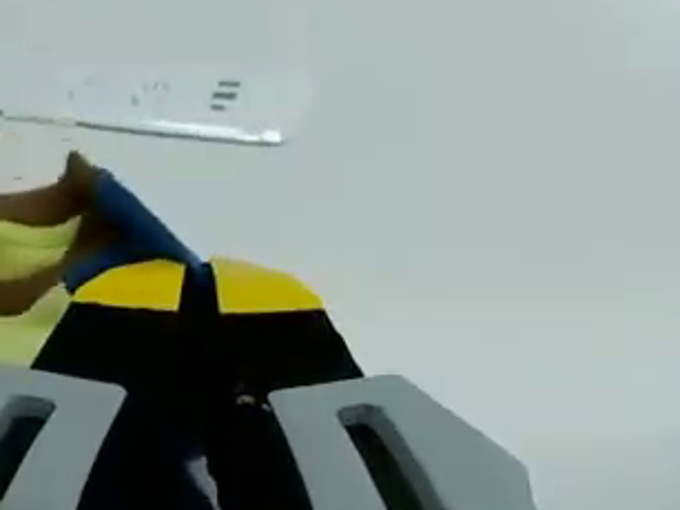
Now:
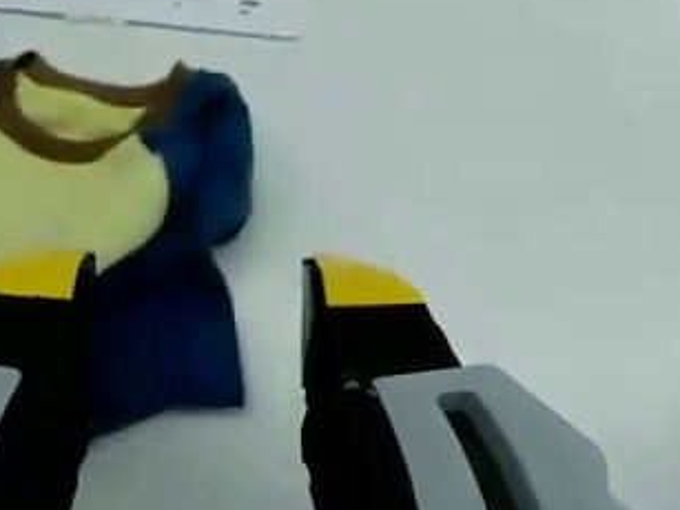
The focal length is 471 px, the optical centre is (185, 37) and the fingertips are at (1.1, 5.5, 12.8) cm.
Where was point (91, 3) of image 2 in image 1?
[33, 99]
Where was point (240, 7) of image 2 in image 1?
[212, 101]
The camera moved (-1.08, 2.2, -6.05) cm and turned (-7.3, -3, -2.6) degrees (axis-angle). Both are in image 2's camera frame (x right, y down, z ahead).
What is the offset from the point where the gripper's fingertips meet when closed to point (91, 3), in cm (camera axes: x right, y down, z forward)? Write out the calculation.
In image 1: (33, 99)
Lens distortion: too large to triangulate
Depth ≈ 34.9 cm
Right of the camera ≈ -7.1 cm
Down from the camera ≈ -2.6 cm
From the fingertips = (right, down, depth) - fingertips = (-7.1, -2.6, 34.9) - (1.1, 5.5, 12.8) = (-8.2, -8.1, 22.1) cm
Would closing now pinch that exact spot? no
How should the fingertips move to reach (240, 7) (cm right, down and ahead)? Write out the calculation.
In image 1: (212, 101)
Lens distortion: small
Corrected for the turn = (212, 101) rotated by (7.3, 3, 2.6) degrees = (235, 42)
Parallax in y = 42 - 7 = 35 px
Pixels from centre = 42 - 37 = 5 px
Depth = (focal length * move down - pixels from centre * move ahead) / parallax = (471 * 2.2 - 5 * (-6.05)) / 35 = (1036.2 - (-30.25)) / 35 = 1066.45 / 35 = 30.5 cm
Right of the camera = (x - centre x) * depth / focal length = (240 - 185) * 30.5 / 471 = 3.6 cm
Down from the camera = (y - centre y) * depth / focal length = (7 - 37) * 30.5 / 471 = -1.9 cm
From the fingertips = (right, down, depth) - fingertips = (3.6, -1.9, 30.5) - (1.1, 5.5, 12.8) = (2.5, -7.4, 17.7) cm
Would closing now pinch that exact spot? no
